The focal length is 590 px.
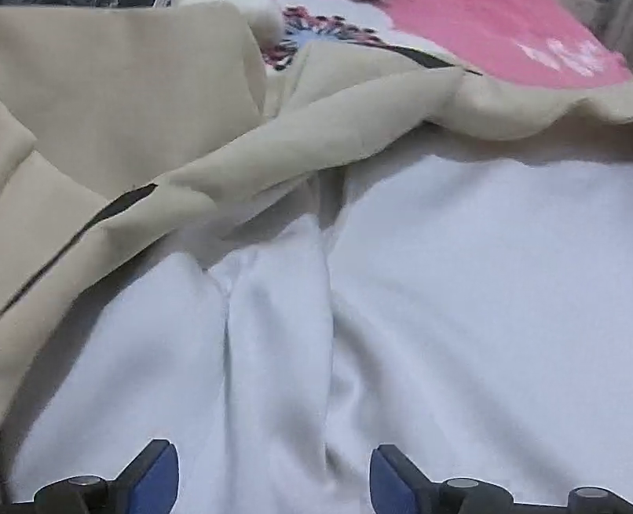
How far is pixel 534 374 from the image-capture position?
265 mm

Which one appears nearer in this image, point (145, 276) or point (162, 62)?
point (145, 276)

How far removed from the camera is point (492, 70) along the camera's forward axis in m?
0.49

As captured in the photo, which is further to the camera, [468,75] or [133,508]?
[468,75]

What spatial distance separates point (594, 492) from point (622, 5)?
1881mm

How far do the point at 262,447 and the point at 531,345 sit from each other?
5.90 inches

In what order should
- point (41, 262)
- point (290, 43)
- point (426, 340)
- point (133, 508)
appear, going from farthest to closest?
point (290, 43)
point (426, 340)
point (41, 262)
point (133, 508)

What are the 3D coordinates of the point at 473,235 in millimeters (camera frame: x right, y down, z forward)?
(90, -13, 327)

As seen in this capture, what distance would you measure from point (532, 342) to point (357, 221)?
4.32 inches

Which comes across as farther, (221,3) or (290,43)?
(290,43)

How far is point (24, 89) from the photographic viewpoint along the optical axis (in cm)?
25.2

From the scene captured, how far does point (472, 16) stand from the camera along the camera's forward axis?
583mm

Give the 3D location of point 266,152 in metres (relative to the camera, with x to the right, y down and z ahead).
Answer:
(-0.021, -0.045, 0.247)

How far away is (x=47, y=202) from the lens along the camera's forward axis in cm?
22.9

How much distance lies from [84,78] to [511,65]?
397mm

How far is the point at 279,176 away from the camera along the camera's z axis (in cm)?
25.5

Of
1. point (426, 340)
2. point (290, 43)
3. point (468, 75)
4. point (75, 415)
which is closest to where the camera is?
point (75, 415)

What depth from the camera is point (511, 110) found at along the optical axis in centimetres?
37.0

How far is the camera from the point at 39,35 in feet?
0.85

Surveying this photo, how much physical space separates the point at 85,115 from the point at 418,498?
0.23m

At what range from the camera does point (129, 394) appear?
19.0 cm

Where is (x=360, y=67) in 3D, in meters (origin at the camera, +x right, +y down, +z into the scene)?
(0.029, -0.121, 0.361)

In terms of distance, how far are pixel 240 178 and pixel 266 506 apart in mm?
127
